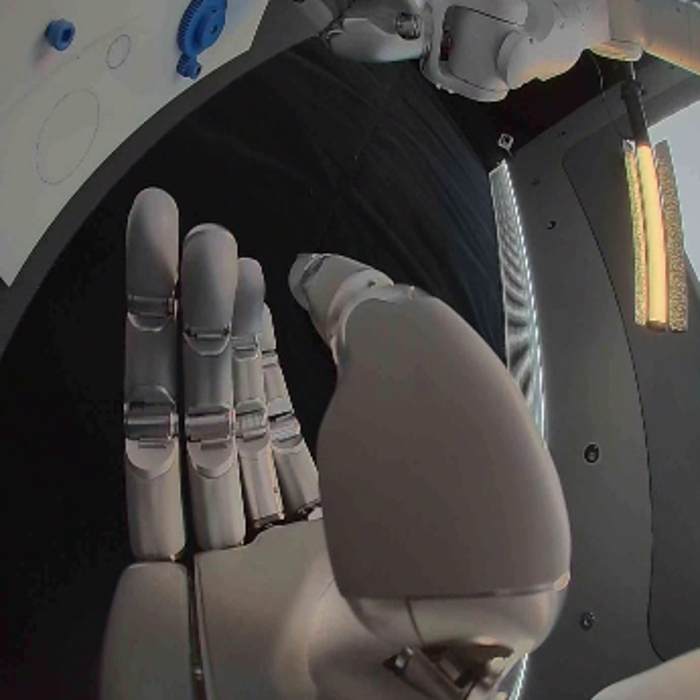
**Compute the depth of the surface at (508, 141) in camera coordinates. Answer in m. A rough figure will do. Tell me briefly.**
It's roughly 2.2 m from the lens.

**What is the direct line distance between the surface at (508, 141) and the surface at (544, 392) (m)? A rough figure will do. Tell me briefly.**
Looks like 2.1 m.

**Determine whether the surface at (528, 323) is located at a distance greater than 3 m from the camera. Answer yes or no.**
no

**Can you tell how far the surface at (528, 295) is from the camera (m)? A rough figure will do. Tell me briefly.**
Somewhere near 1.6 m.

